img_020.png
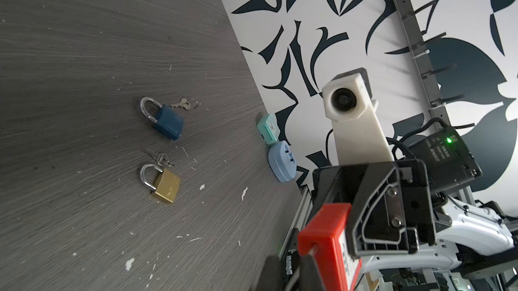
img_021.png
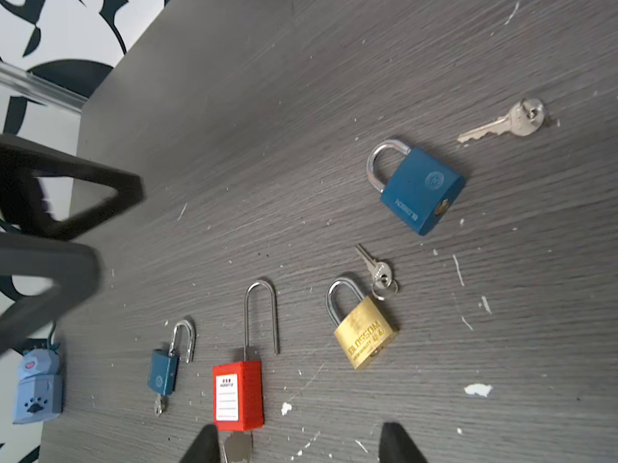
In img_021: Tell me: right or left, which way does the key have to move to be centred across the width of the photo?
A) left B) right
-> A) left
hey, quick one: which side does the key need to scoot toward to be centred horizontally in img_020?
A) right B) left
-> A) right
